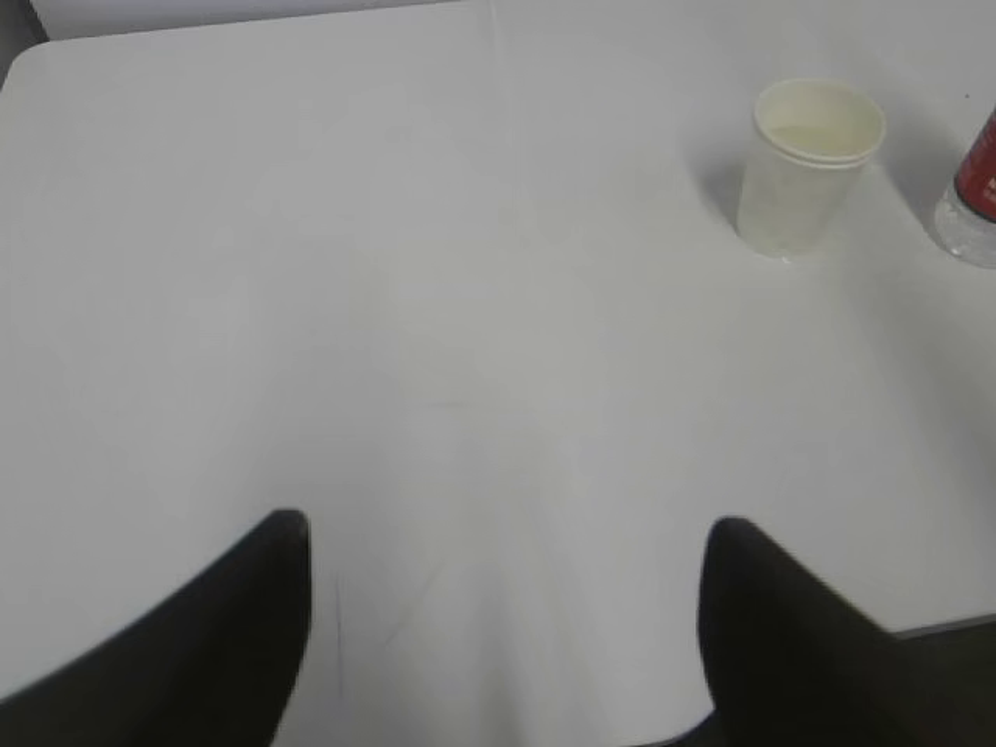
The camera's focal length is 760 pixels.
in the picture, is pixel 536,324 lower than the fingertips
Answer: no
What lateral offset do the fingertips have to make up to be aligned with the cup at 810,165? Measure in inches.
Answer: 5.9 inches to the right
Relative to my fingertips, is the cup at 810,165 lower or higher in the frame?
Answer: higher
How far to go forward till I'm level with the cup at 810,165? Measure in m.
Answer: 0.293 meters
